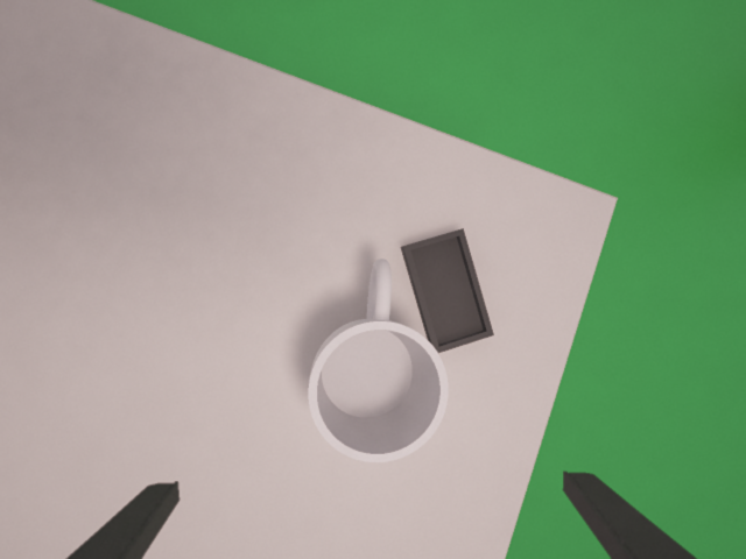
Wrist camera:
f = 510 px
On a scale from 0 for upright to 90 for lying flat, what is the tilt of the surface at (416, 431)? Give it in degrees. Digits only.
2
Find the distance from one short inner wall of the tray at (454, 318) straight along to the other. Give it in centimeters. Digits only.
7.4
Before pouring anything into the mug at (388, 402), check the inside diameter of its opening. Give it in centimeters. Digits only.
7.7
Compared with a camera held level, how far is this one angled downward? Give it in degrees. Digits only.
83
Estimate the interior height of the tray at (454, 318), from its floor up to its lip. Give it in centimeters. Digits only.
0.8
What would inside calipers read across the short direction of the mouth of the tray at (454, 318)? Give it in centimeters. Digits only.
3.8
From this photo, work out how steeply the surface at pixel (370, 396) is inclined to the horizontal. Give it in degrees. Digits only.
0
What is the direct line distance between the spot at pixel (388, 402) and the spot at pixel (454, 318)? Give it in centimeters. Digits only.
8.0
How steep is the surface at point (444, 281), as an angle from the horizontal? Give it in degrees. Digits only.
0
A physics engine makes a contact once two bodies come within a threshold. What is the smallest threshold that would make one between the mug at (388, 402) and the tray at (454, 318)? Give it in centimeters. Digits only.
1.1
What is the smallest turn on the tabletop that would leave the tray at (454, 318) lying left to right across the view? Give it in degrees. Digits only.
73
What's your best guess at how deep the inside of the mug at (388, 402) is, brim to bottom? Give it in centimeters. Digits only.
6.6
